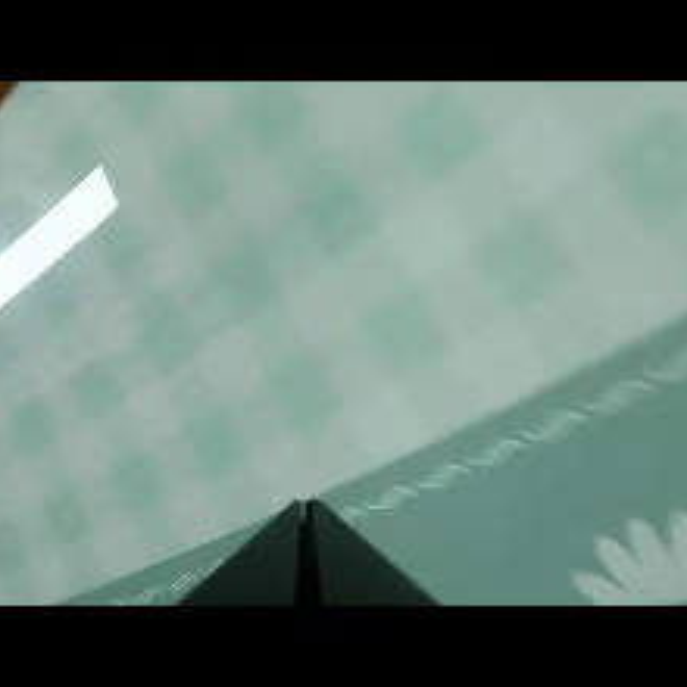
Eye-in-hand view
How far away from the viewer does point (357, 335) sit? Answer: About 449 mm.
Identify whichever of point (441, 245) and point (167, 138) lies farther from the camera. Answer: Point (167, 138).
What's farther from the viewpoint: point (479, 560) or point (79, 217)? Answer: Point (79, 217).
What distance separates point (598, 476) from the camera? Answer: About 389 mm.
Estimate the distance between the camera and point (238, 163). Answer: About 489 mm.
How far apart, point to point, are point (167, 138) and point (598, 476)? Answer: About 362 mm.
